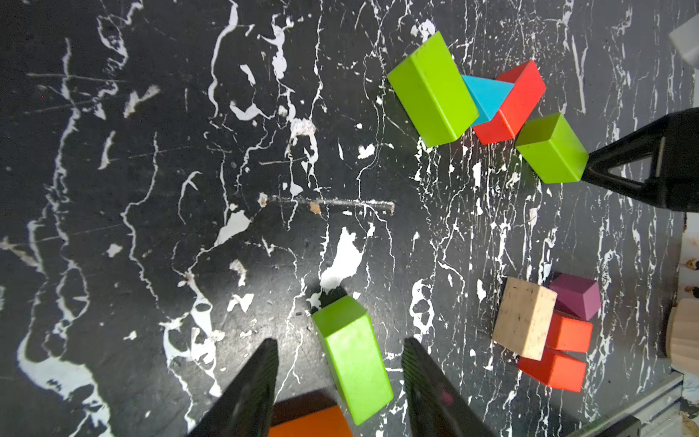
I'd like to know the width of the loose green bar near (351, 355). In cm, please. About 3.0 cm.
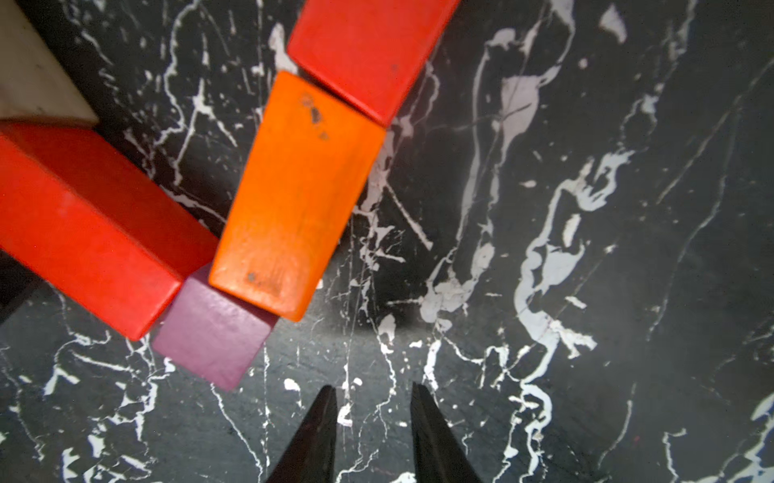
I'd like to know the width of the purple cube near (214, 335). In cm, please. About 2.9 cm.
